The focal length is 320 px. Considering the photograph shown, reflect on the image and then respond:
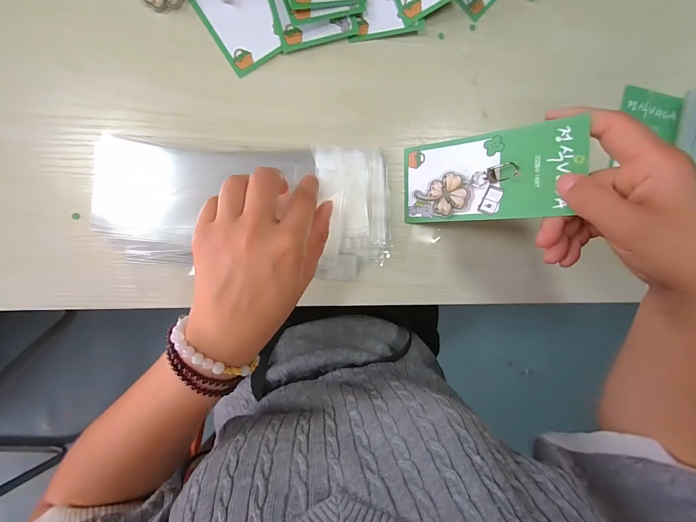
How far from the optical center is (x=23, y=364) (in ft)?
2.651

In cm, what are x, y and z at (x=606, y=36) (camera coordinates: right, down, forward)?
(24.2, -21.0, 29.5)

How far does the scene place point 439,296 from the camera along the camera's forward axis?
0.975 ft

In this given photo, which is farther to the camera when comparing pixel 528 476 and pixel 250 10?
pixel 250 10

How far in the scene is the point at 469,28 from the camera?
276 mm

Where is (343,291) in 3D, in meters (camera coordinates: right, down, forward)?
(-0.004, 0.027, 0.282)

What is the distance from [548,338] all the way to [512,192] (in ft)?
2.486

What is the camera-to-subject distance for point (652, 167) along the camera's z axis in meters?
0.180

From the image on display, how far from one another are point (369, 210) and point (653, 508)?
0.929 feet

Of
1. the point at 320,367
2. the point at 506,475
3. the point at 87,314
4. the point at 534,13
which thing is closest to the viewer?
the point at 506,475

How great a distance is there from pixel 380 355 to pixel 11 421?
1.111 metres

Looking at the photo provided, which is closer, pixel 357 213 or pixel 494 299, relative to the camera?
pixel 357 213

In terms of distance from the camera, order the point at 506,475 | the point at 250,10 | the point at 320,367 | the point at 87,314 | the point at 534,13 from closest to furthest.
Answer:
the point at 506,475, the point at 250,10, the point at 534,13, the point at 320,367, the point at 87,314

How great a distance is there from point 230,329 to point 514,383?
940 mm

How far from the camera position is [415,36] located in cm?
27.0

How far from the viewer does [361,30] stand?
26.3 centimetres

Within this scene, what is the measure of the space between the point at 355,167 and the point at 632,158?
0.182 metres

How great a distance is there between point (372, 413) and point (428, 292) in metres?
0.117

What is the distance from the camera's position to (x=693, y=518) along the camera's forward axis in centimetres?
20.0

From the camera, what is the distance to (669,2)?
297mm

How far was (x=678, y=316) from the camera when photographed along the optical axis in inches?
7.85

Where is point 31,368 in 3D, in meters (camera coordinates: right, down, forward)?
(-0.829, 0.283, 0.827)

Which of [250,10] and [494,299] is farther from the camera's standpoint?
[494,299]
